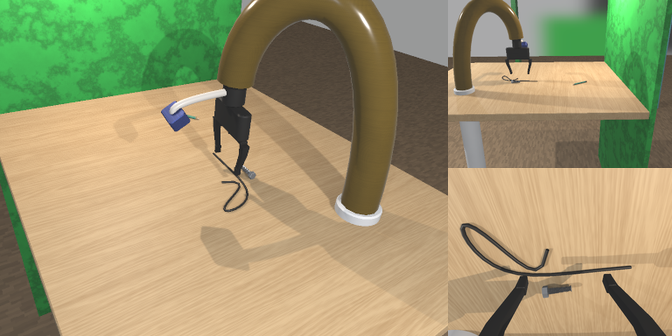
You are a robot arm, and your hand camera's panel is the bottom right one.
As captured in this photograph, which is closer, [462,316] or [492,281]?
[492,281]

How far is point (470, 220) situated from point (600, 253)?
16.2cm

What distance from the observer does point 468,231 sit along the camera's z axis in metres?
0.166

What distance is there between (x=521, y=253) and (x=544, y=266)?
0.037 meters

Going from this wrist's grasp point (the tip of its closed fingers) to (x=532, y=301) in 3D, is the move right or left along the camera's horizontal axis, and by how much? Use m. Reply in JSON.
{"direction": "left", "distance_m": 0.052}

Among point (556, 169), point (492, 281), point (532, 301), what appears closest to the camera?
point (556, 169)

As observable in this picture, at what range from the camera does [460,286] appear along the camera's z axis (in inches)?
8.26

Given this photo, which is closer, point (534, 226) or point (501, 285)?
point (534, 226)

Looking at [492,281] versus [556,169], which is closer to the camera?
[556,169]

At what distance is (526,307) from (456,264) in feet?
0.411

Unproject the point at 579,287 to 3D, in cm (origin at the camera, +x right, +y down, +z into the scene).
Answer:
(3.2, 5.6, 22.6)

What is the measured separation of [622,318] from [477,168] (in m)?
0.325

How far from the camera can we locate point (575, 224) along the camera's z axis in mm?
169

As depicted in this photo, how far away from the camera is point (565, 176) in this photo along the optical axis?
0.141 meters

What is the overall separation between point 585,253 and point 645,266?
0.098m

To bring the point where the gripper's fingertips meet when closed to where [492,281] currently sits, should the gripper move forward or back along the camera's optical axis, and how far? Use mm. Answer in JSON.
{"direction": "forward", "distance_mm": 43}

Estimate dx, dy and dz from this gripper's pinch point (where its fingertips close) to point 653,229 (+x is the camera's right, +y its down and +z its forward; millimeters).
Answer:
(110, -59, 13)

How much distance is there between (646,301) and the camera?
256mm

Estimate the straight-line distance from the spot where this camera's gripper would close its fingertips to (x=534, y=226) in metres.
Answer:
0.071

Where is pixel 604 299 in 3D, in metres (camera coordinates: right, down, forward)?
(0.076, 0.081, 0.245)

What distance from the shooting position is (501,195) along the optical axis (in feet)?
0.480

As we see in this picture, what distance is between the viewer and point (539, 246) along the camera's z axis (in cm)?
18.2

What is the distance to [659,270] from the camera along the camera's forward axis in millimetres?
217

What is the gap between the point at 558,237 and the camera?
0.177 metres

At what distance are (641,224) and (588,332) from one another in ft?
0.801

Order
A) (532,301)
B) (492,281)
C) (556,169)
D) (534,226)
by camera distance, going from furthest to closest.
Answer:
(532,301) → (492,281) → (534,226) → (556,169)

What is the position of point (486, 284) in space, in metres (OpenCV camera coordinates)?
(-0.109, 0.048, 0.211)
